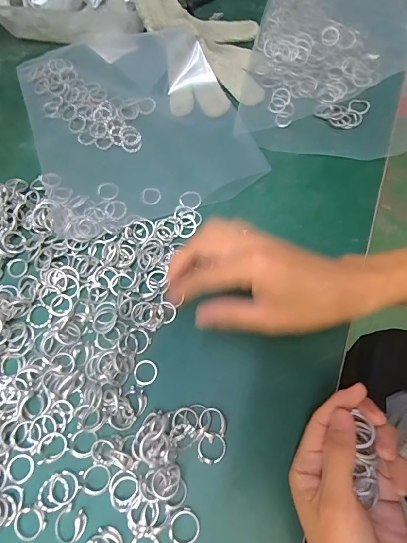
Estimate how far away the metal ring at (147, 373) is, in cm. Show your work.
Edge pixels: (145, 359), (145, 386)
Physical size: about 2.3 cm
Size in the image = 386 - 359 = 27 px
Focal length: about 350 px
Depth = focal length * physical size / size in the image = 350 * 2.3 / 27 = 29.8 cm
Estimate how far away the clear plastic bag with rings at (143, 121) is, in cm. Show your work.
Edge pixels: (54, 226), (270, 166)
Physical size: about 25.3 cm
Size in the image = sqrt((270 - 54)^2 + (226 - 166)^2) = 224 px
Depth = focal length * physical size / size in the image = 350 * 25.3 / 224 = 39.5 cm
